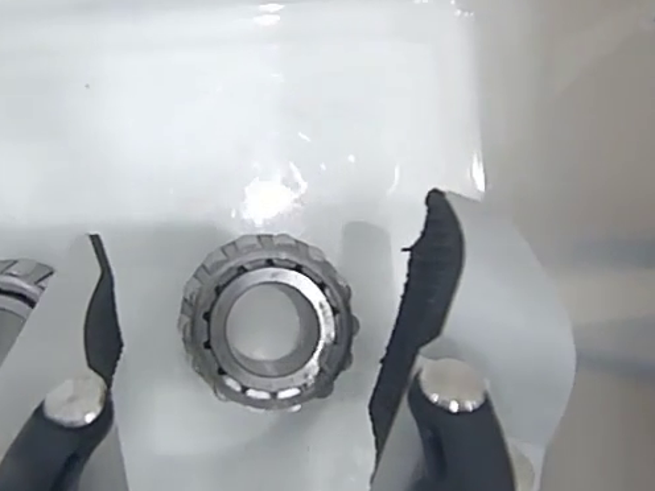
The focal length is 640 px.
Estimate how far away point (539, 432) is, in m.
0.089
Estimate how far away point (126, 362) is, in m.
0.145
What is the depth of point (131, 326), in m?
0.145
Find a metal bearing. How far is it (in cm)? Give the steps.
Pixel: (291, 370)
Edges: (180, 322), (355, 322)
Apparent size = 355 − 180 = 175 px
True size ≈ 3.6 cm
Depth = focal length × true size / apparent size = 640 × 3.6 / 175 = 13.2 cm
